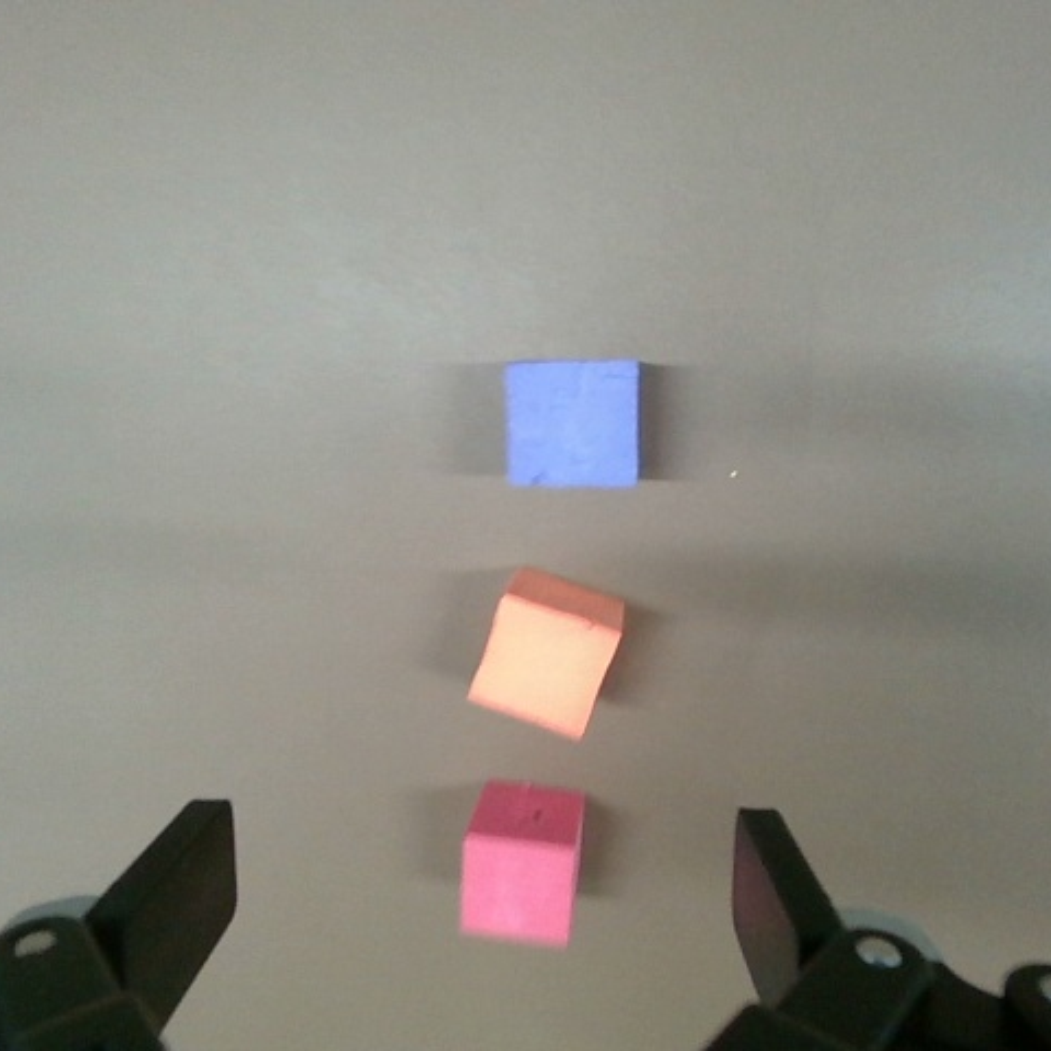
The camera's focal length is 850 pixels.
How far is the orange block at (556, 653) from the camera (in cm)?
42.5
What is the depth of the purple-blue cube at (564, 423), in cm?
39.5
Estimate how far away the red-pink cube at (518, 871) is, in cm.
45.7
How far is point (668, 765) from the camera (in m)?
0.49
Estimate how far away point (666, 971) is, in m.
0.52
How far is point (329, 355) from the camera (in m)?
0.46
